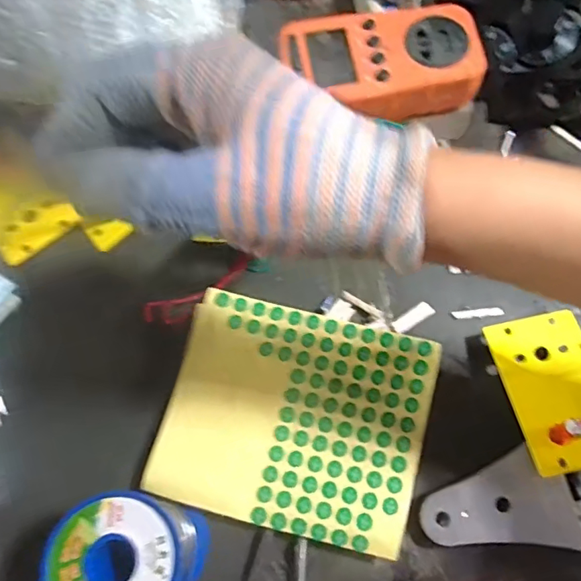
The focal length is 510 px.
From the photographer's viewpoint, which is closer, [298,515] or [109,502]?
[109,502]

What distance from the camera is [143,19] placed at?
0.898 feet

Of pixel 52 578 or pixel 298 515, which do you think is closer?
pixel 52 578

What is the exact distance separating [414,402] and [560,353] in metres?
0.098

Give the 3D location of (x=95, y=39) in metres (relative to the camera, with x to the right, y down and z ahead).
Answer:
(-0.097, -0.125, 0.271)

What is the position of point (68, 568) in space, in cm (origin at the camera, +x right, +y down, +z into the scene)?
(-10.8, 13.6, 25.0)

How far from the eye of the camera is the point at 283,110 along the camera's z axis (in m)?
0.158

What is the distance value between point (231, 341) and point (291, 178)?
18.7cm

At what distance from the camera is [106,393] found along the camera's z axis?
13.59 inches

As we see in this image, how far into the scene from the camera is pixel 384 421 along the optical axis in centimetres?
30.3

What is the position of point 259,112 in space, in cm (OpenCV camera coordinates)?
(-0.9, -5.3, 15.6)

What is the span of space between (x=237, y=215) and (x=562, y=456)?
24.3 centimetres

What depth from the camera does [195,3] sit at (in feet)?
1.022

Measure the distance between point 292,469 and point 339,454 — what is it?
0.030 meters

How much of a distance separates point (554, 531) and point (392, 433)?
10.6 cm

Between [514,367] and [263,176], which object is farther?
[514,367]

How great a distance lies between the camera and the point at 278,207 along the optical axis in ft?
0.515

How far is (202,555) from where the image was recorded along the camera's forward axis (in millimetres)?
301

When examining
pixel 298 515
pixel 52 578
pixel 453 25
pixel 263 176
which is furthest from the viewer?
pixel 453 25

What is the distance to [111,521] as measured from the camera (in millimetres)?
255

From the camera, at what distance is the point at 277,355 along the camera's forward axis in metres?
0.322

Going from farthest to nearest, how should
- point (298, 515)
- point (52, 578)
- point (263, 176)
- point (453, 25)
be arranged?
point (453, 25) > point (298, 515) > point (52, 578) > point (263, 176)

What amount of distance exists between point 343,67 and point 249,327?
177 millimetres
